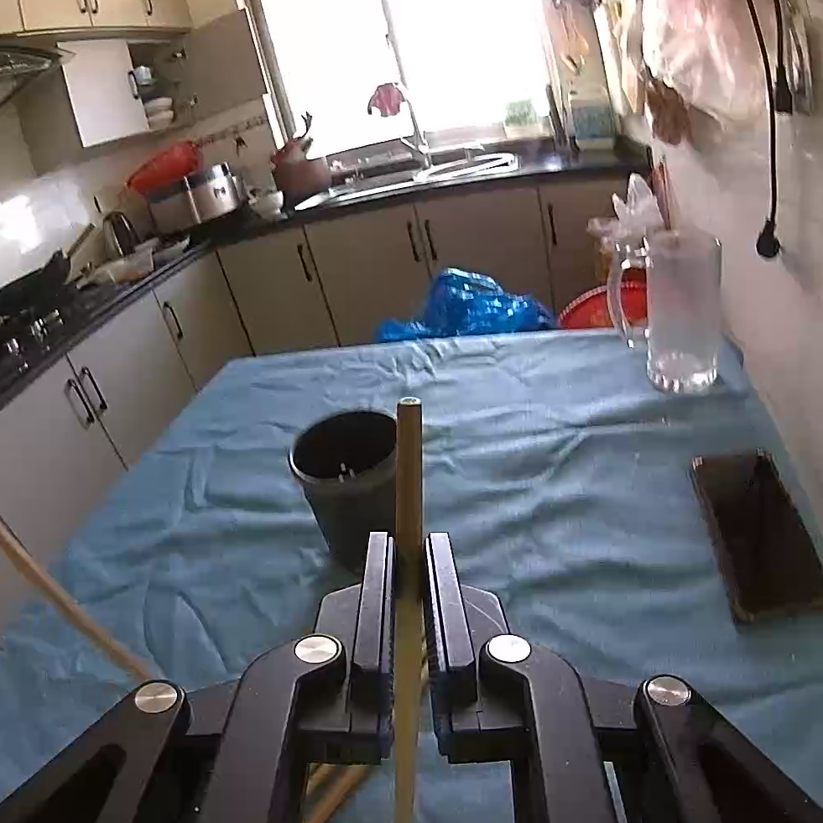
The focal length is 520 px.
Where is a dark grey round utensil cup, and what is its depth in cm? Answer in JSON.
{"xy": [341, 460], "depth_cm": 38.1}
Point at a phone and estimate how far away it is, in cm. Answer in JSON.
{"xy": [769, 562], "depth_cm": 28.0}
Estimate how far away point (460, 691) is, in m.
0.067
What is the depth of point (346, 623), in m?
0.085
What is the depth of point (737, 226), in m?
0.677
